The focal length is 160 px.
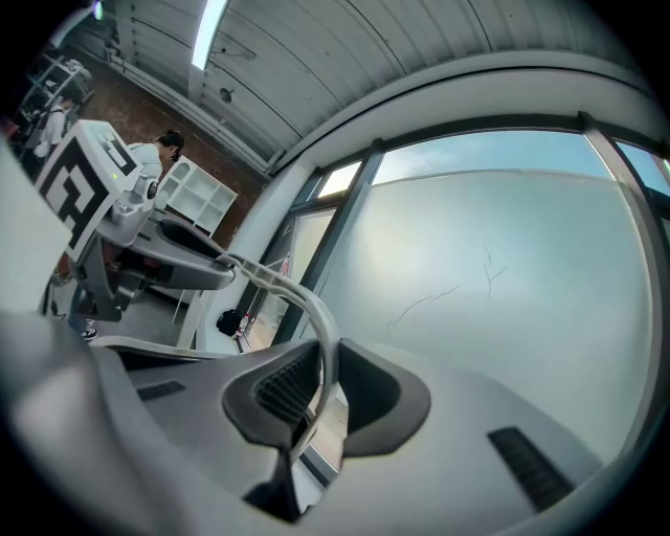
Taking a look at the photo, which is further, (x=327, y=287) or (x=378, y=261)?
(x=327, y=287)

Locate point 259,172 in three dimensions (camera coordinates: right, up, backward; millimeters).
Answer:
(-1235, 1529, -2290)

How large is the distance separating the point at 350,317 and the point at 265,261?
3.793 feet

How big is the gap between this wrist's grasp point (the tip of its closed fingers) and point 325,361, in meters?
0.017

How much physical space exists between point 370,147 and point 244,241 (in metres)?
1.461

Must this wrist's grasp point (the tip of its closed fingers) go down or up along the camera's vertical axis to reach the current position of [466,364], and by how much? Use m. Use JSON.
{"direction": "down", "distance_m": 0.263}

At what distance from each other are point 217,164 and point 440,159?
277.9 cm

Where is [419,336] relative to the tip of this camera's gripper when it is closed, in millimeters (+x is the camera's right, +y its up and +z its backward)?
(315, -208, -389)

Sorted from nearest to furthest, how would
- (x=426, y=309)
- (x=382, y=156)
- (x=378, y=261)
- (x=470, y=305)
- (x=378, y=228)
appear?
(x=470, y=305) < (x=426, y=309) < (x=378, y=261) < (x=378, y=228) < (x=382, y=156)

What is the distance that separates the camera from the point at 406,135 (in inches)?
40.40

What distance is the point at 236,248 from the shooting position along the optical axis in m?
1.557

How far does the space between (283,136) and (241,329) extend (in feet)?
8.075

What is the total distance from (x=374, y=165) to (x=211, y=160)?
236.2 cm

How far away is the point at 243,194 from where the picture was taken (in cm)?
222.8

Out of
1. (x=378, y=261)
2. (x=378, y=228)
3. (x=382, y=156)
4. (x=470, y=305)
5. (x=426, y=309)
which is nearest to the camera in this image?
(x=470, y=305)

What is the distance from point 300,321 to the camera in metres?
0.869

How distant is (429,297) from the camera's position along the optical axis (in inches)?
20.94

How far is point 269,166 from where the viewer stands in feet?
6.809

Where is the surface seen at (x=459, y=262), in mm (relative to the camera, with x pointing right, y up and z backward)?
(478, 5, -508)

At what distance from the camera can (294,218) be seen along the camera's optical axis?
167.8 centimetres

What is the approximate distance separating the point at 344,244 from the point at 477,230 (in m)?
0.701

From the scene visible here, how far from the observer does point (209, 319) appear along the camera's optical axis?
127.4 centimetres

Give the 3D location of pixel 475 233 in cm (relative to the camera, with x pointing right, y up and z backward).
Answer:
(56.6, 11.8, -49.7)

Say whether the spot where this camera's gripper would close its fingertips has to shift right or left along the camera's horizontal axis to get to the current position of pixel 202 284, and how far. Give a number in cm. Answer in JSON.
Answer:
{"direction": "left", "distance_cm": 11.2}

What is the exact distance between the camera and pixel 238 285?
1449 mm

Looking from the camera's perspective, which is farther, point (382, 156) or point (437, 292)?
point (382, 156)

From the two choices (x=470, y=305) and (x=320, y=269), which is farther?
(x=320, y=269)
